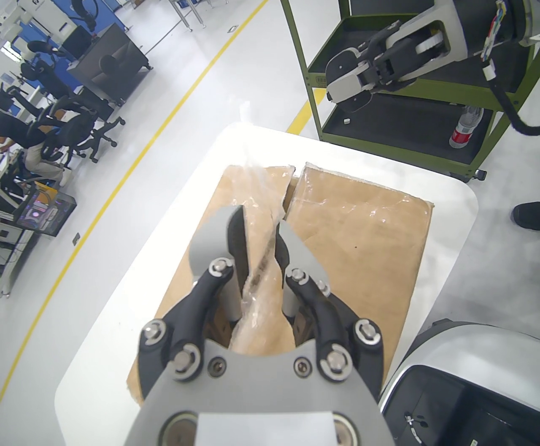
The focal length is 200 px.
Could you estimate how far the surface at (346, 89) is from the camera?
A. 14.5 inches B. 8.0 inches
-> B.
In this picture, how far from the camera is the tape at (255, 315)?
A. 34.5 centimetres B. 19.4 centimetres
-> B.
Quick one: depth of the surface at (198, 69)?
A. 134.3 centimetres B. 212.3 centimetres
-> B.
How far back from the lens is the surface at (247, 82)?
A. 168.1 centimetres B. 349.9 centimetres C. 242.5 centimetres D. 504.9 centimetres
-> A.
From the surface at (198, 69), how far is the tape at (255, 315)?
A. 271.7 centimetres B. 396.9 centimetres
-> A.
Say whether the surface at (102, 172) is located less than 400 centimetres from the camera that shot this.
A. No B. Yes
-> B.
